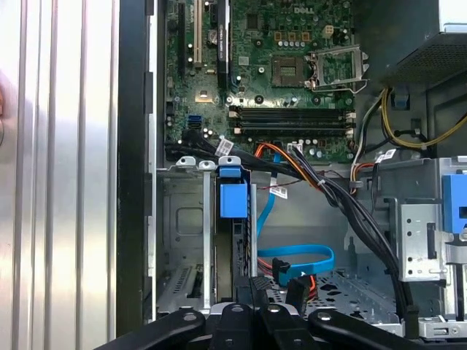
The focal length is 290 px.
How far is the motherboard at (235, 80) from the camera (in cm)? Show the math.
Actual size ≈ 23.5 cm
Edges: (166, 79), (354, 82)
Size in the image = √((354 - 166)² + (82 - 79)²) = 188 px
Distance from the camera = focal length × actual size / size in the image = 290 × 23.5 / 188 = 36.2 cm
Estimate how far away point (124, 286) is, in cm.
20.4
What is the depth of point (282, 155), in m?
0.328
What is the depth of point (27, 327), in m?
0.365
